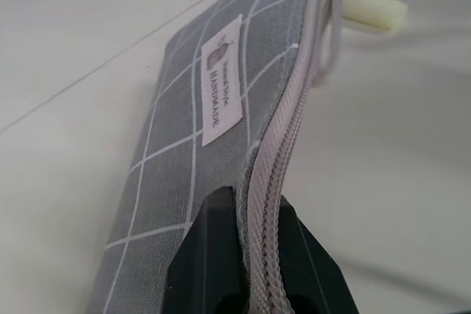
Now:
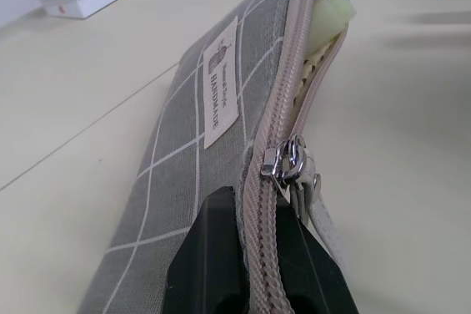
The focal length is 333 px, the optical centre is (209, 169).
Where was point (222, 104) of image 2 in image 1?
moved
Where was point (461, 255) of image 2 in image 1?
[411, 92]
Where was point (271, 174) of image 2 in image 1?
moved
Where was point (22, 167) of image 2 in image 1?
[84, 73]
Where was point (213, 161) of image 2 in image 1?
moved
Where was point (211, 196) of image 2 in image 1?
on the gripper
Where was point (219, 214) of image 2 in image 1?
on the gripper
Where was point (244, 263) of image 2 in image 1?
on the gripper
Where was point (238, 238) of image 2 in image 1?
on the gripper
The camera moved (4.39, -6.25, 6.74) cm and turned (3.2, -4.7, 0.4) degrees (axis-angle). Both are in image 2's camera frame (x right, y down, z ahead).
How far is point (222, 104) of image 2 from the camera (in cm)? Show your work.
Match in image 1: it moved, so can't triangulate
Depth ≈ 13.4 cm
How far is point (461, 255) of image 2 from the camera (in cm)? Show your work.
Match in image 1: (411, 92)
Lens distortion: small
Corrected for the turn = (411, 92) rotated by (-3.2, 4.7, -0.4) degrees = (447, 106)
Parallax in y = 106 - 255 = -149 px
Pixels from centre = 106 - 169 = -63 px
Depth = (focal length · move down - pixels from centre · move ahead) / parallax = (333 · (-6.25) - (-63) · 6.74) / (-149) = (-2081.25 - (-424.62)) / (-149) = -1656.63 / (-149) = 11.1 cm
